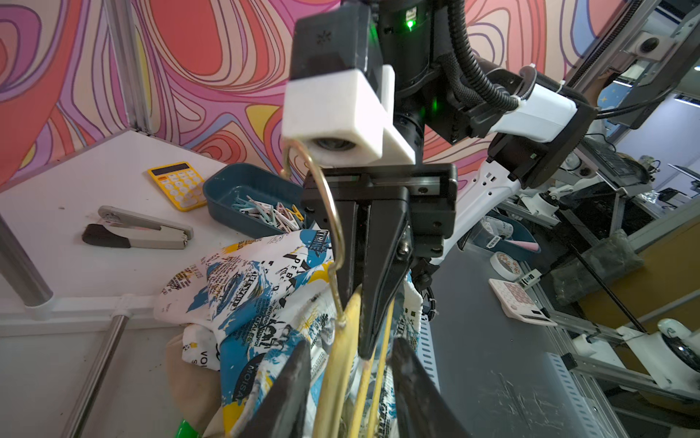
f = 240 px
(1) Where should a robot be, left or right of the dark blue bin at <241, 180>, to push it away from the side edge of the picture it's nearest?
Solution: left
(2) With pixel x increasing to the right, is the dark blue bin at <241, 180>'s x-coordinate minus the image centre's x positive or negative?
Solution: negative
